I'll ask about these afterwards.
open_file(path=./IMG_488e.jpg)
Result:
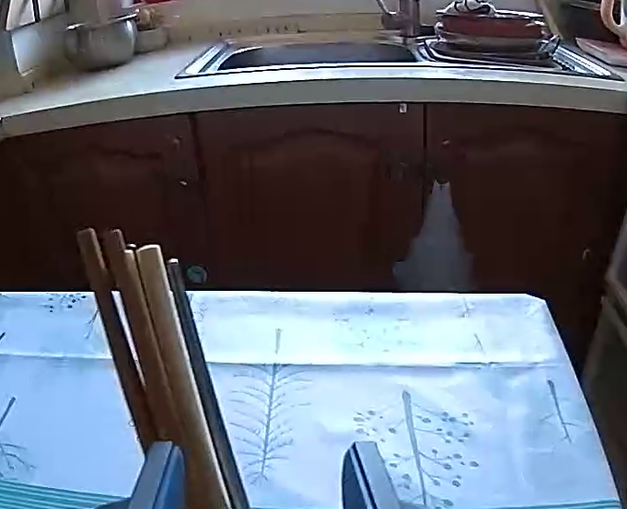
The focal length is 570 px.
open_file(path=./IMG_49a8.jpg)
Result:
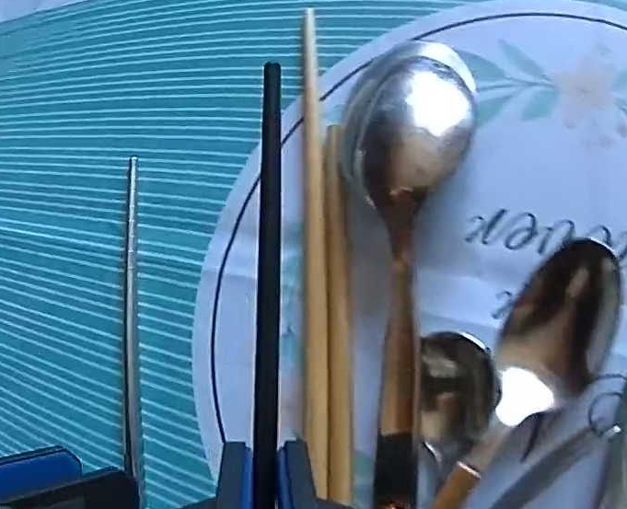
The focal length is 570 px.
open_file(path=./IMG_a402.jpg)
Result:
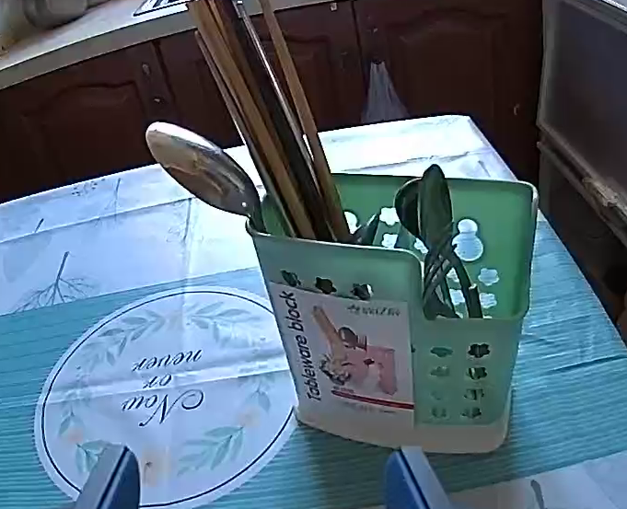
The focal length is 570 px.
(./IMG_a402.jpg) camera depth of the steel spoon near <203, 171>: 258 mm
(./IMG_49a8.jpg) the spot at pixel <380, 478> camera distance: 134 mm
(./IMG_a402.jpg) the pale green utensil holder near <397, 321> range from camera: 255 mm
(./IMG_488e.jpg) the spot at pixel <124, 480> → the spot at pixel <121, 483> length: 4 mm
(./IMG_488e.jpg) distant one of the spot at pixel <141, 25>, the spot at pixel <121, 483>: The spot at pixel <141, 25>
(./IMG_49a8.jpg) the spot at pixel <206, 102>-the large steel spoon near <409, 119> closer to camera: The large steel spoon near <409, 119>
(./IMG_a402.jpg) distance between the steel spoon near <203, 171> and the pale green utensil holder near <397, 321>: 113 mm
